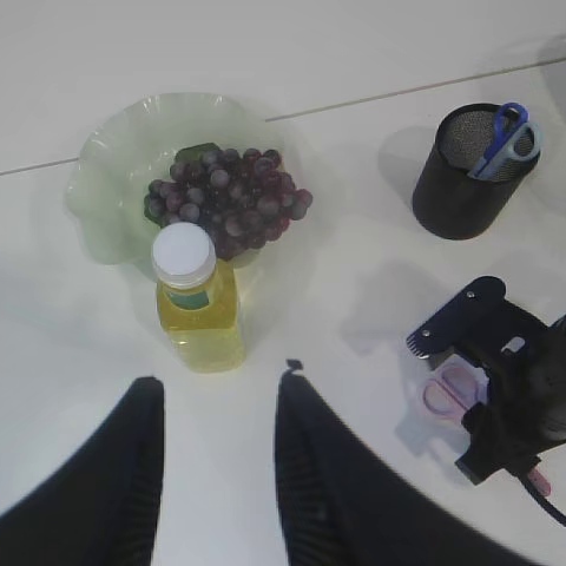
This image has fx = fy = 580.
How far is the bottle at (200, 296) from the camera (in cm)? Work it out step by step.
Actual size ≈ 5.8 cm
Edge pixels: (157, 302), (236, 292)
Size in pixels = √((236 − 157)² + (302 − 292)²) = 80 px
Distance from the camera = focal length × actual size / size in pixels = 580 × 5.8 / 80 = 42.0 cm
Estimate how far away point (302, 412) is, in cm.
10.0
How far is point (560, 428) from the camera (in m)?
0.367
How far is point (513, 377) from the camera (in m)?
0.384
